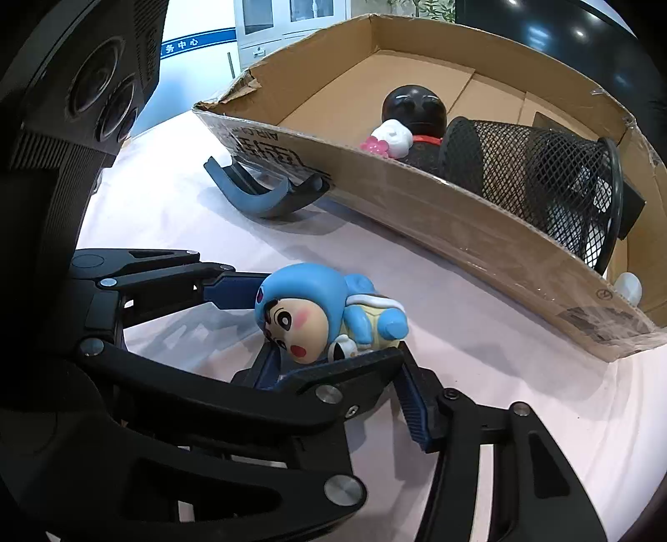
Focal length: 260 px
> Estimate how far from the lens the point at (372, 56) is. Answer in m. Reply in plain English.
Seen from the camera, the point at (372, 56) lies at a depth of 0.287 metres.
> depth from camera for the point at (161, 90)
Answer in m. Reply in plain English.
The range from the camera to the point at (161, 90) is 0.926 metres.
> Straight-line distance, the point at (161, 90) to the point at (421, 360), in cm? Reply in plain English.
A straight line from the point at (161, 90) to the point at (421, 360) would be 169.1 centimetres long.
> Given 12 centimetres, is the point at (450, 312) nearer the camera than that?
nope
